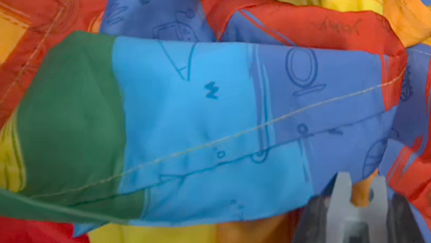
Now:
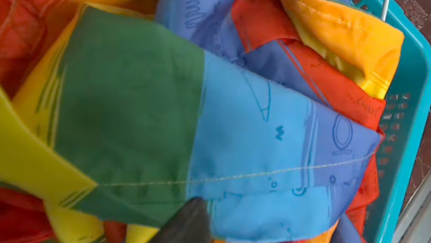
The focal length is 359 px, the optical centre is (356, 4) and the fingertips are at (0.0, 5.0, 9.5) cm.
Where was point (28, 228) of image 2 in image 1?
out of view
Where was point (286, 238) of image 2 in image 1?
[233, 216]
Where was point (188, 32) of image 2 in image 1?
[113, 29]
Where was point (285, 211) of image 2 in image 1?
[241, 183]
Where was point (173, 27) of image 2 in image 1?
[101, 31]
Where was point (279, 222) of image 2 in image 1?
[230, 198]
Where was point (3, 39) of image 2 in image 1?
[7, 100]
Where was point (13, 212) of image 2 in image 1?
out of view
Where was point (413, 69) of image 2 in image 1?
out of view
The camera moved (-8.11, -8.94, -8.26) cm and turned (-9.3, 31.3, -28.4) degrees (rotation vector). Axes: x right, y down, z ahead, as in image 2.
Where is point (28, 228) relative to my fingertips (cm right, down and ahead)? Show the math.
In image 1: out of view, so can't triangulate
Estimated depth: about 16.0 cm
Right of the camera: about -14.7 cm
Down from the camera: about 9.3 cm
From the fingertips = (right, down, depth) - fingertips = (-14.7, 9.3, 16.0) - (0.0, 5.0, 9.5) = (-14.7, 4.3, 6.5) cm
Between the fingers? no
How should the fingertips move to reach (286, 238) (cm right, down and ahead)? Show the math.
In image 1: (233, 216)
Lens distortion: small
Without the rotation = (233, 216) rotated by (9.3, -31.3, 28.4) degrees = (-178, 56)
Shift in x = -178 - 286 = -464 px
Pixels from centre = -178 - 356 = -534 px
Depth = (focal length * move right - pixels from centre * move ahead) / shift = (359 * (-8.11) - (-534) * (-8.26)) / (-464) = (-2911.49 - 4410.84) / (-464) = -7322.33 / (-464) = 15.8 cm
Right of the camera: about -3.1 cm
Down from the camera: about 9.6 cm
From the fingertips = (right, down, depth) - fingertips = (-3.1, 9.6, 15.8) - (0.0, 5.0, 9.5) = (-3.1, 4.6, 6.3) cm
Between the fingers? no
